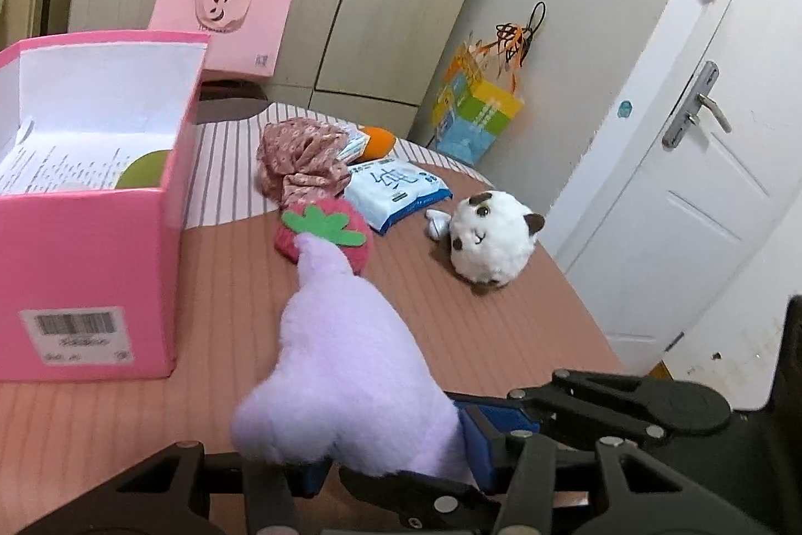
Identify the one closer to the camera: the open pink box or the white round plush.
Answer:
The open pink box, it seems.
Who is nearer to the camera, the tissue pack or the brown table mat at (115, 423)?
Answer:
Looks like the brown table mat.
Which is closer to the camera if you compare the floral cloth and the white door?
Answer:
The floral cloth.
the white round plush, width
In cm, please.
Answer:
6.7 cm or so.
